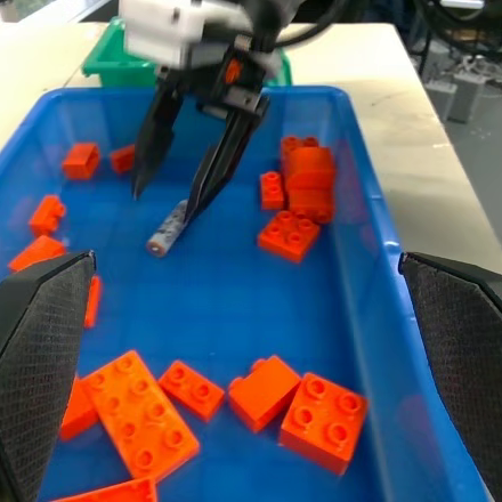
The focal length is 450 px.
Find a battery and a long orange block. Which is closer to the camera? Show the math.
Battery: at (170, 228), depth ≈ 29.2 cm
Long orange block: at (259, 396), depth ≈ 20.6 cm
Depths: 20.6 < 29.2
Closer to the camera: long orange block
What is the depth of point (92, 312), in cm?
25.3
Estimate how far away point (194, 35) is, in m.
0.208
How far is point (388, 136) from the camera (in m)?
0.408
